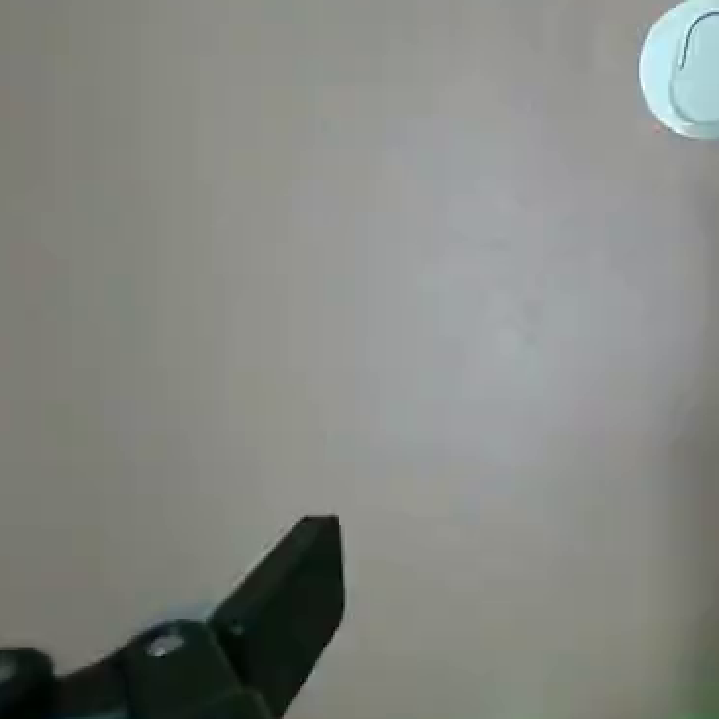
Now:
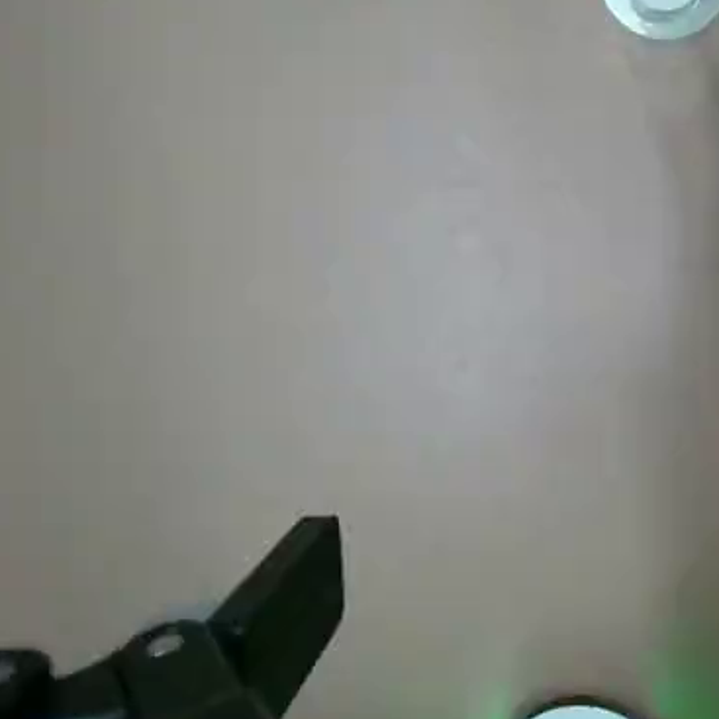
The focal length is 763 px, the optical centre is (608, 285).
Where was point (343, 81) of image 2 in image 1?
[386, 142]
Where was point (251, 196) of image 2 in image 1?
[293, 251]
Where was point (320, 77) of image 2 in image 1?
[363, 137]
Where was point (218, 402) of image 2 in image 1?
[254, 449]
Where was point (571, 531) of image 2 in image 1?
[597, 590]
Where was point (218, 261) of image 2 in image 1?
[258, 313]
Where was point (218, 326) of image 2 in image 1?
[256, 375]
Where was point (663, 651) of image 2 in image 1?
[687, 714]
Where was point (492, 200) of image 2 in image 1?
[528, 261]
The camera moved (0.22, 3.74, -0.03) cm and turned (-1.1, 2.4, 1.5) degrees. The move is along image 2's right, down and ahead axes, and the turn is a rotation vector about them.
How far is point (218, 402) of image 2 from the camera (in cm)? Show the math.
Same point in image 1: (254, 449)
Lens distortion: small
Without the rotation = (254, 449) rotated by (1.1, -2.4, -1.5) degrees = (220, 447)
Disparity in y = 447 - 402 = 45 px
Pixels from centre = 447 - 285 = 162 px
Depth = (focal length · move down - pixels from centre · move ahead) / disparity = (763 · 3.74 - 162 · (-0.03)) / 45 = (2853.62 - (-4.86)) / 45 = 2858.48 / 45 = 63.5 cm
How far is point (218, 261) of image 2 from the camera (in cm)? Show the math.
Same point in image 1: (258, 313)
Lens distortion: small
Without the rotation = (258, 313) rotated by (1.1, -2.4, -1.5) degrees = (219, 309)
Disparity in y = 309 - 261 = 48 px
Pixels from centre = 309 - 285 = 24 px
Depth = (focal length · move down - pixels from centre · move ahead) / disparity = (763 · 3.74 - 24 · (-0.03)) / 48 = (2853.62 - (-0.72)) / 48 = 2854.34 / 48 = 59.5 cm
